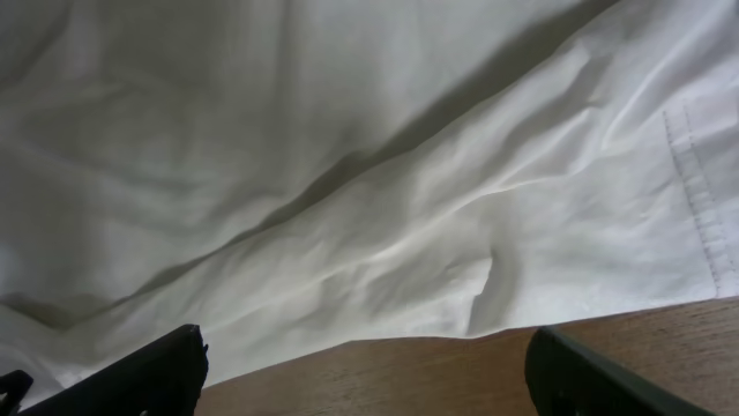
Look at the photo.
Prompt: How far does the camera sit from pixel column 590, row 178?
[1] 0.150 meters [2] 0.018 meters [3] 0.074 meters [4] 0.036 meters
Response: [1]

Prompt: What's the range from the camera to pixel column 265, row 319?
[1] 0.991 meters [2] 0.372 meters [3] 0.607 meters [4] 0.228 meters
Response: [4]

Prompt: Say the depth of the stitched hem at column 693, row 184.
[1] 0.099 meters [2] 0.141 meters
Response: [2]

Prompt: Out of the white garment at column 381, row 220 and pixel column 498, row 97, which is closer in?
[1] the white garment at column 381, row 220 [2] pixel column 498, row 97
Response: [2]

